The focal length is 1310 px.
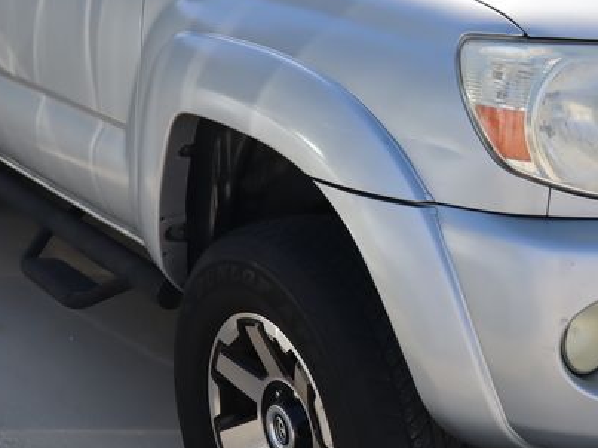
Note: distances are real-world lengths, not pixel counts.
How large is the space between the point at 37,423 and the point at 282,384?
48.5 inches

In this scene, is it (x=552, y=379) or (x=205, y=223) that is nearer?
(x=552, y=379)

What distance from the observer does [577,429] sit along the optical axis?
219cm

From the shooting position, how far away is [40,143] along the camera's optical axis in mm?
3694

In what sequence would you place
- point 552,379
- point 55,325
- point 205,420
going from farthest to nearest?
point 55,325
point 205,420
point 552,379

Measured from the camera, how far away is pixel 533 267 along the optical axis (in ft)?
6.87

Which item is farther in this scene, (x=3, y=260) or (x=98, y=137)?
(x=3, y=260)

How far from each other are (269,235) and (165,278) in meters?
0.68

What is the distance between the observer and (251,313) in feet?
8.49

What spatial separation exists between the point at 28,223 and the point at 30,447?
79.6 inches

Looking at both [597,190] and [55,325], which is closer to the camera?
[597,190]

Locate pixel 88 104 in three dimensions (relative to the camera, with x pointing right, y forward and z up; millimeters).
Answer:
(-528, 3361, 303)

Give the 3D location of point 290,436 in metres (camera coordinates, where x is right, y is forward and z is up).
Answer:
(-0.02, 2.63, -0.42)

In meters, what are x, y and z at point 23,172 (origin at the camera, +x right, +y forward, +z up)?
(-0.83, 4.05, 0.16)

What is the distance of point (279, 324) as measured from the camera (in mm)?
2476

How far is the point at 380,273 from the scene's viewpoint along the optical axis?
7.45ft

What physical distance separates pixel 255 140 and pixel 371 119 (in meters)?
0.49

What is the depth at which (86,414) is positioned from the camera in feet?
12.1

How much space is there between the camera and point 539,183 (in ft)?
7.08

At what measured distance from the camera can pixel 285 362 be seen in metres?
2.60

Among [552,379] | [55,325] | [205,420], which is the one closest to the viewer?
[552,379]

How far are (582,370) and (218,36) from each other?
3.44 feet

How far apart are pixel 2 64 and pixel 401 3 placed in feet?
6.15
